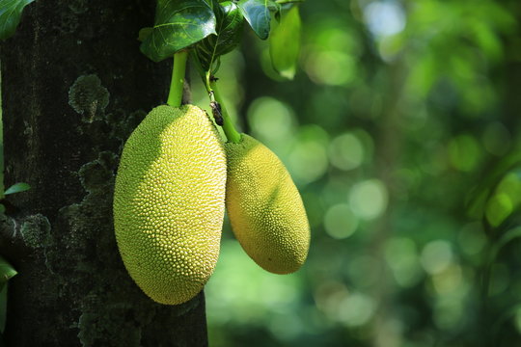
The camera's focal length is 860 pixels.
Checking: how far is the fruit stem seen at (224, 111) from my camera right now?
119.1 cm
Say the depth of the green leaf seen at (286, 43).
144.6 cm
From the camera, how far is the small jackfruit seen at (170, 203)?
102.5 cm
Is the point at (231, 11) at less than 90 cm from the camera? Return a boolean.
false
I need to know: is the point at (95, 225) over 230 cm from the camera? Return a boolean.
false
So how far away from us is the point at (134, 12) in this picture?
114.4 cm
